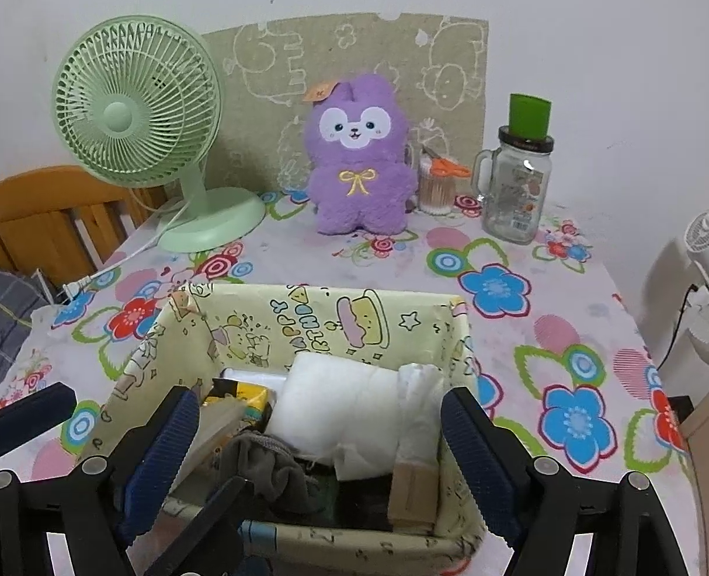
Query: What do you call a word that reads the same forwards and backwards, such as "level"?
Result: It is called a palindrome.
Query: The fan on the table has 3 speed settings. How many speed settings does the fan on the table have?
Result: It has 3 speed settings.
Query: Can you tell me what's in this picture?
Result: A table with a flowery cloth holds a fabric-lined bin of assorted items, with a desk fan, a plush toy and a glass jar behind it and black gripper parts in the foreground.
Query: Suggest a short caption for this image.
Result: Robot grippers reach towards a bin of odds and ends on a cheerful tabletop.
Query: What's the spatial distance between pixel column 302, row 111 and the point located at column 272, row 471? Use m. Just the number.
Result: 0.492
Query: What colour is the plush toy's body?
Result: The plush toy's body is purple.
